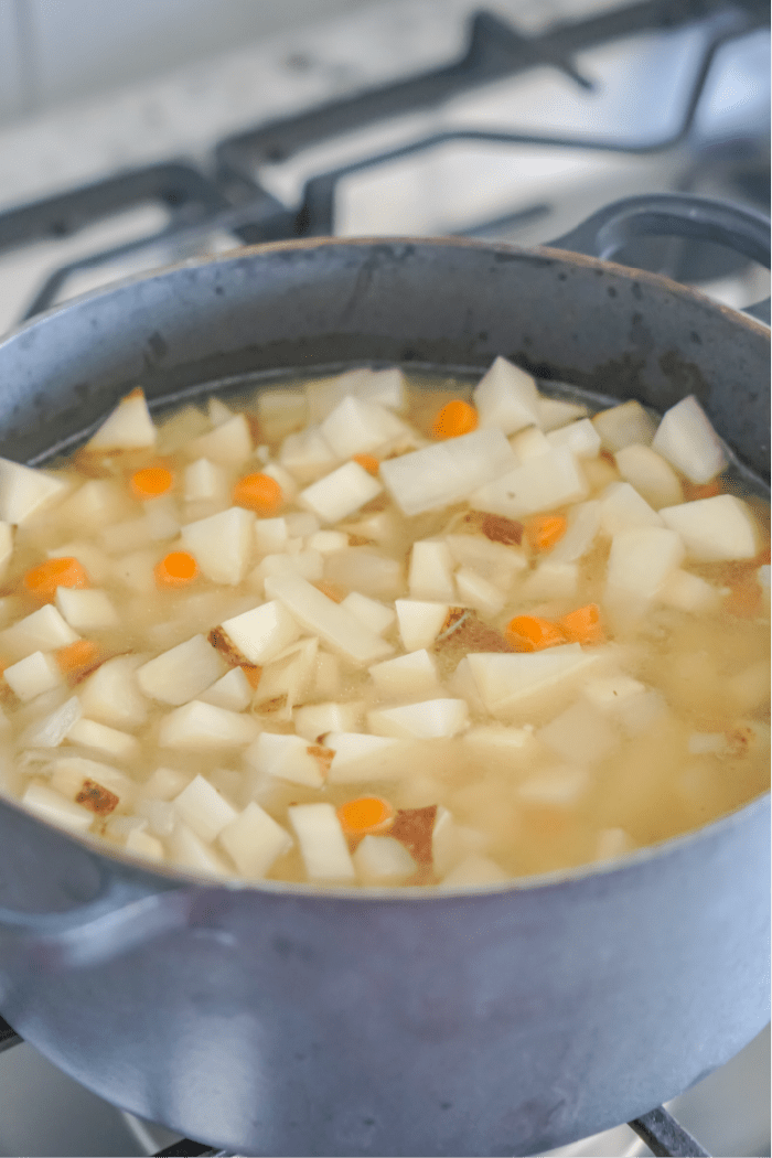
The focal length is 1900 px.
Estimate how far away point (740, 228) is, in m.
0.62
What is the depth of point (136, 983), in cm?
43.1
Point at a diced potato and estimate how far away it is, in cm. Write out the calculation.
Location: (531, 676)
Edges: (476, 687), (607, 661)
Size in pixels = sqrt((607 - 476)^2 + (687 - 661)^2) = 134 px
True size ≈ 3.8 cm
Depth = focal length * true size / size in pixels = 1900 * 3.8 / 134 = 53.9 cm
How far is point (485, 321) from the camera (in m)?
0.66
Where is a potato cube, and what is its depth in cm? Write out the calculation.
Location: (322, 842)
Edges: (303, 804), (341, 880)
Size in pixels = sqrt((341 - 303)^2 + (880 - 804)^2) = 85 px
True size ≈ 2.2 cm
Depth = focal length * true size / size in pixels = 1900 * 2.2 / 85 = 49.2 cm
